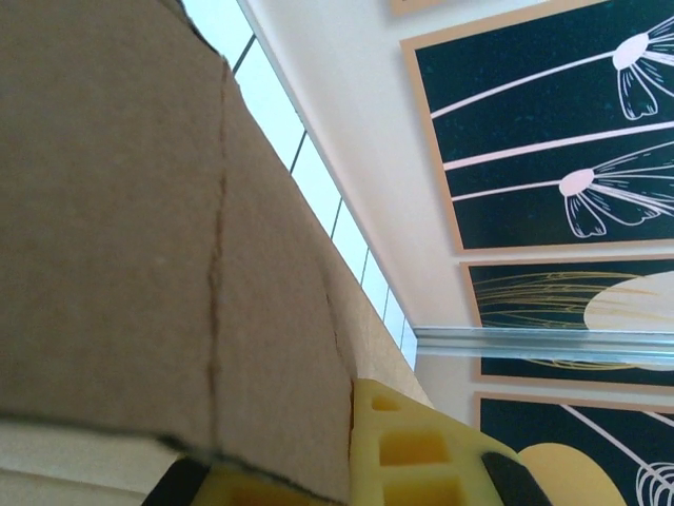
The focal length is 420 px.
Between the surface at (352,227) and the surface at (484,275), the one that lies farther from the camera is the surface at (484,275).
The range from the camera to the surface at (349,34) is 362 millimetres.
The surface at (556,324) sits 713 millimetres from the camera.
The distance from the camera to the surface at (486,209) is 515 millimetres.
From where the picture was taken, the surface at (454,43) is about 353 millimetres away.
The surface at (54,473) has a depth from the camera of 172 millimetres.
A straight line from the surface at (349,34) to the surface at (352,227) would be 216 millimetres long.
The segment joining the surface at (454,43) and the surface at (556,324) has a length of 545 millimetres.
